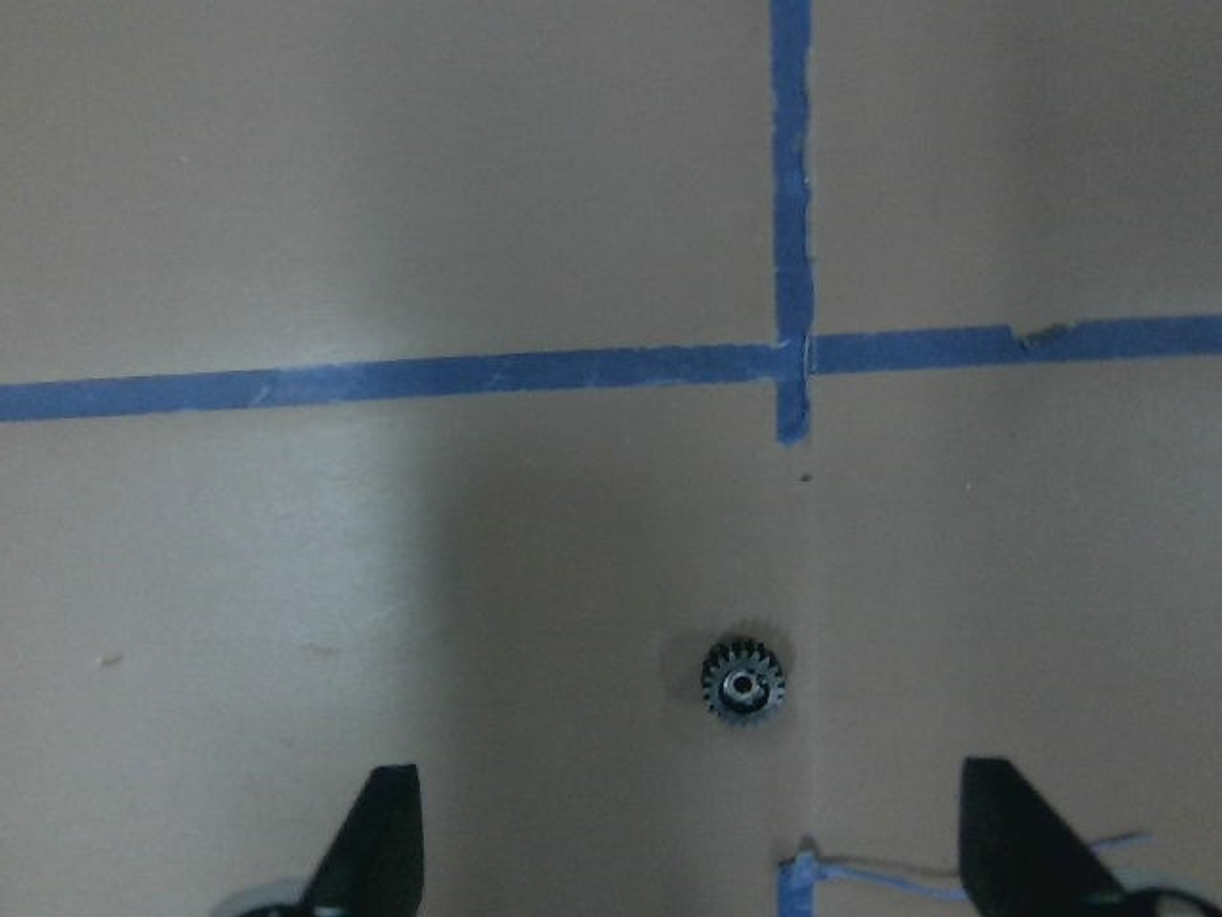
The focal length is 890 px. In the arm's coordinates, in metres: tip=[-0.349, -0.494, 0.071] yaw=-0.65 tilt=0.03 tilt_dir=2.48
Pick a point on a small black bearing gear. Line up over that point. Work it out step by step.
Small black bearing gear: pixel (739, 677)
Going straight down, the gripper lands at: (674, 639)
Offset right in the picture ≈ 0.017 m
Offset up in the picture ≈ -0.008 m
Picture right, in the arm's axes = (cos(yaw), sin(yaw)) = (cos(-0.65), sin(-0.65)) = (0.796, -0.605)
Picture up, in the arm's axes = (-sin(yaw), cos(yaw)) = (0.605, 0.796)
Move = offset right × picture right + offset up × picture up = 0.017 × (0.796, -0.605) + (-0.008) × (0.605, 0.796) = (0.009, -0.017) m
Goal = tip + move = (-0.349, -0.494) + (0.009, -0.017) = (-0.340, -0.511) m
Distance to move = √(0.009² + (-0.017)²) = 0.019 m
Lined up already (within 0.02 m)? 0.019 < 0.02, so yes
